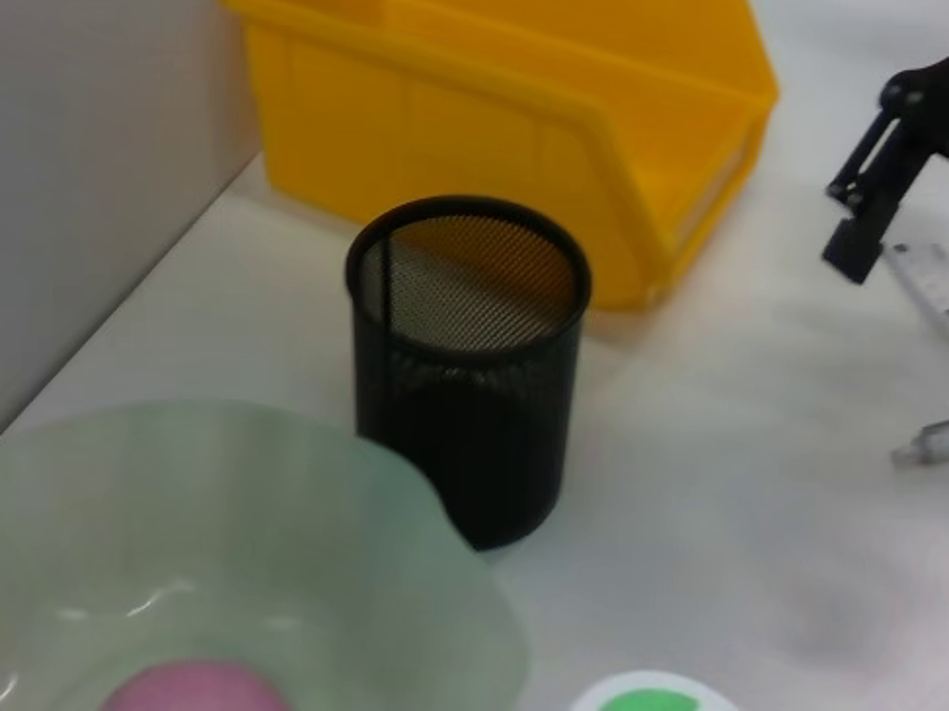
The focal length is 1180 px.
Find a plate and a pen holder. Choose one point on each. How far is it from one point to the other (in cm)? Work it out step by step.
Plate: pixel (228, 517), depth: about 41.5 cm
Pen holder: pixel (468, 361), depth: about 37.0 cm
Difference across the image: about 9.9 cm
Depth difference = 41.5 - 37.0 = 4.5 cm
Straight-line distance = sqrt(difference across the image^2 + depth difference^2) = sqrt(9.9^2 + 4.5^2) = 10.9 cm
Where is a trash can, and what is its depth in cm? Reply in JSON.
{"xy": [482, 88], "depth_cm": 47.3}
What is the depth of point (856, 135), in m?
0.63
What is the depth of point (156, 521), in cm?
41.6
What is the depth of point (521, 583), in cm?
42.6
